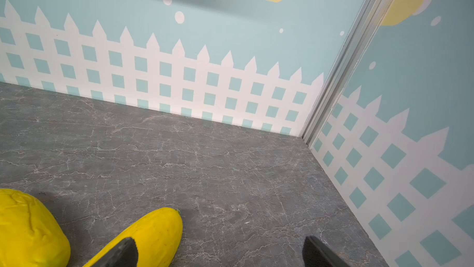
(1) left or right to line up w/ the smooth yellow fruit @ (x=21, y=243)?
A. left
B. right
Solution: A
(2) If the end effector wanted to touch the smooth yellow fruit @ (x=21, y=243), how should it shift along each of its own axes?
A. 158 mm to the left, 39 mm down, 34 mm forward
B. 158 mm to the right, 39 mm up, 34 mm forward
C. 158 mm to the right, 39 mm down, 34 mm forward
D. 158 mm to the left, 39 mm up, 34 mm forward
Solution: A
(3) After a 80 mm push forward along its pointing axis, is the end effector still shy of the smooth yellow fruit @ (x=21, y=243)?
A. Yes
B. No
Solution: B
